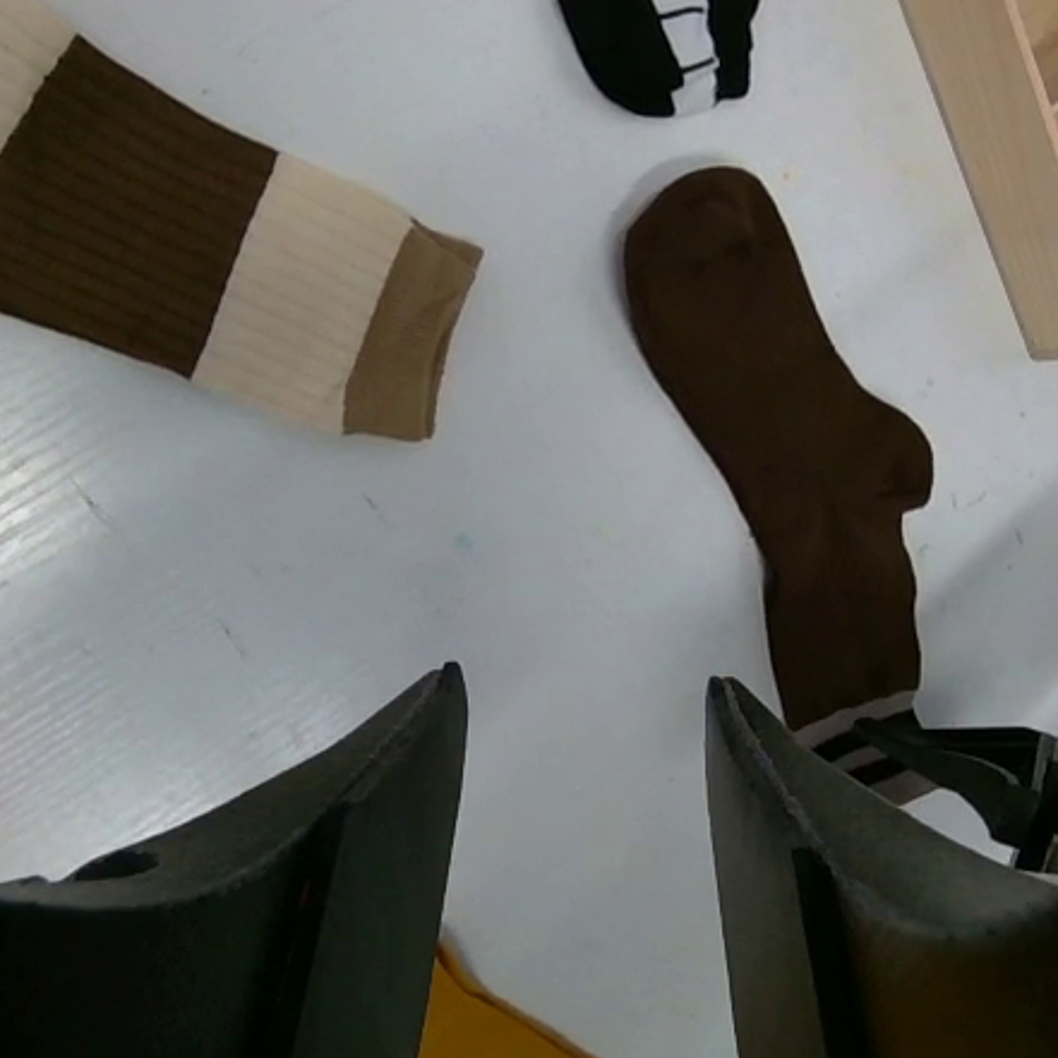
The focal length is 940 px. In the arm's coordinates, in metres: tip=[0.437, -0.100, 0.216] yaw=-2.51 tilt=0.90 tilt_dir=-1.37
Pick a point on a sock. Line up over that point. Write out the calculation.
Sock: pixel (824, 466)
Going straight down, the gripper lands at: (340, 586)
Offset right in the image ≈ 0.211 m
Offset up in the image ≈ 0.048 m
Image right, in the arm's axes = (cos(yaw), sin(yaw)) = (cos(-2.51), sin(-2.51)) = (-0.807, -0.590)
Image up, in the arm's axes = (-sin(yaw), cos(yaw)) = (0.590, -0.807)
Move = offset right · image right + offset up · image up = 0.211 · (-0.807, -0.590) + 0.048 · (0.590, -0.807) = (-0.142, -0.163) m
Target = tip + move = (0.437, -0.100) + (-0.142, -0.163) = (0.295, -0.263) m
Distance to move = √((-0.142)² + (-0.163)²) = 0.216 m
Lined up before moving (within 0.02 m)? 0.216 ≥ 0.02, so no
